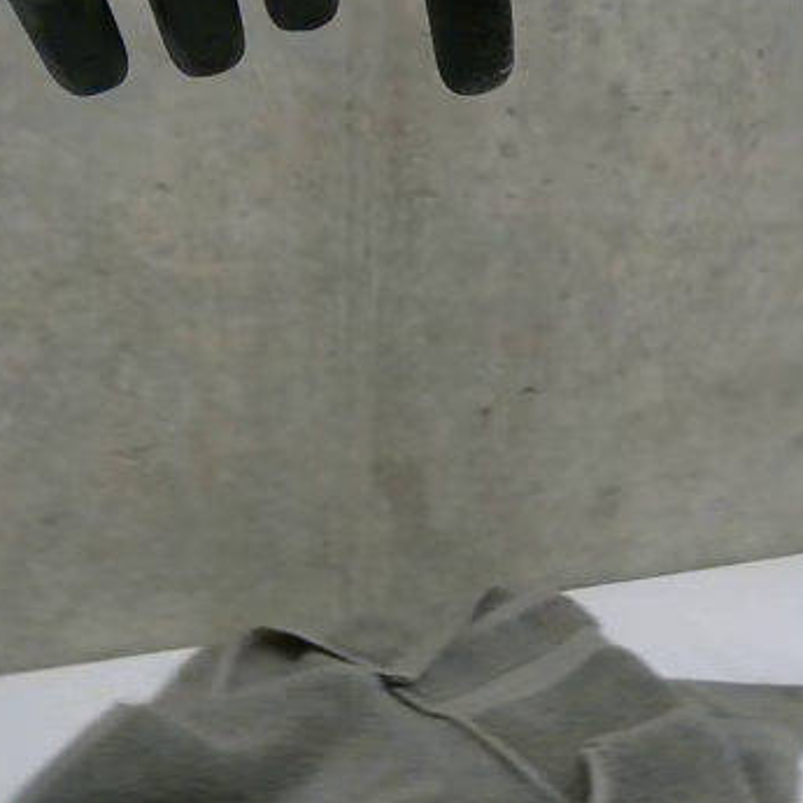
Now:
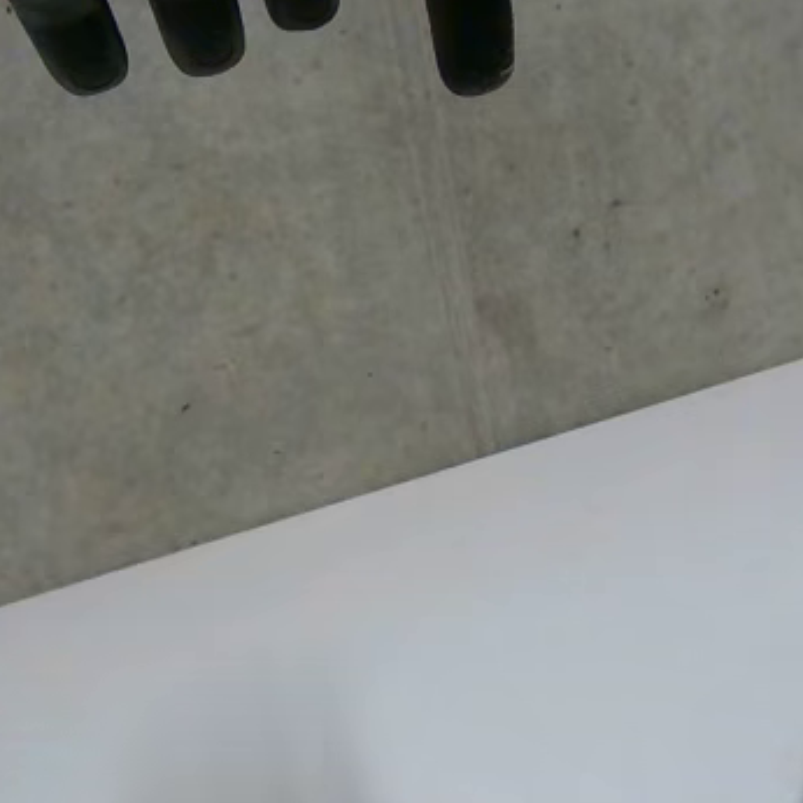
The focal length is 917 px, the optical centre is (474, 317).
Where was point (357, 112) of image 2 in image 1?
[295, 255]
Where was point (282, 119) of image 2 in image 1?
[220, 247]
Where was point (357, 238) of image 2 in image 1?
[268, 377]
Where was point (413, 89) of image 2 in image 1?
[354, 243]
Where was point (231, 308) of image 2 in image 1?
[122, 424]
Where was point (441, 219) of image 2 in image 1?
[356, 375]
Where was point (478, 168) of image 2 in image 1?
[402, 332]
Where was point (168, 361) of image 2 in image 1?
[41, 468]
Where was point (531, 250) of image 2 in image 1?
[439, 421]
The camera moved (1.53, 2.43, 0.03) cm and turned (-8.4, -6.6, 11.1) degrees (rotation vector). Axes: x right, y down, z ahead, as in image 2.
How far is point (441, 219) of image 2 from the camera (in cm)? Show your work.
In image 1: (356, 375)
Lens distortion: small
Without the rotation = (356, 375) rotated by (8.4, 6.6, -11.1) degrees = (462, 252)
Parallax in y = 252 − 219 = 33 px
Pixels from centre = 252 − 317 = -65 px
Depth = (focal length × move down − pixels from centre × move ahead) ÷ parallax = (917 × 2.43 − (-65) × 0.03) ÷ 33 = (2228.31 − (-1.95)) ÷ 33 = 2230.26 ÷ 33 = 67.6 cm
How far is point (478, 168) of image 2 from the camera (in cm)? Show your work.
In image 1: (402, 332)
Lens distortion: small
Without the rotation = (402, 332) rotated by (8.4, 6.6, -11.1) degrees = (498, 201)
Parallax in y = 201 − 168 = 33 px
Pixels from centre = 201 − 317 = -116 px
Depth = (focal length × move down − pixels from centre × move ahead) ÷ parallax = (917 × 2.43 − (-116) × 0.03) ÷ 33 = (2228.31 − (-3.48)) ÷ 33 = 2231.79 ÷ 33 = 67.6 cm
